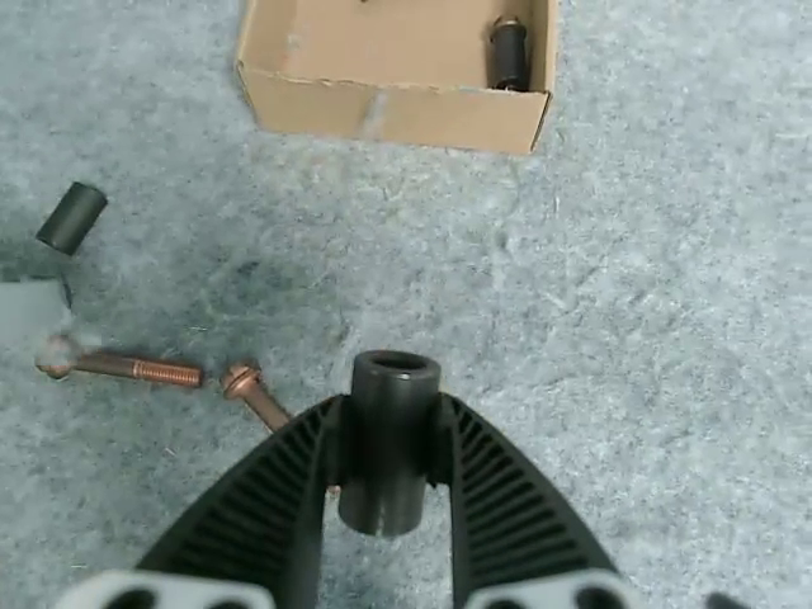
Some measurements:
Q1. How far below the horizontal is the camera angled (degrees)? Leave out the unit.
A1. 72

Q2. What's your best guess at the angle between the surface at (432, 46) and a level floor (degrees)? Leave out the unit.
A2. 1

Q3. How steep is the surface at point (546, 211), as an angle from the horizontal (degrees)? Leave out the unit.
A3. 0

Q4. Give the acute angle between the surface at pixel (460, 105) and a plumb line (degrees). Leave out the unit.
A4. 1

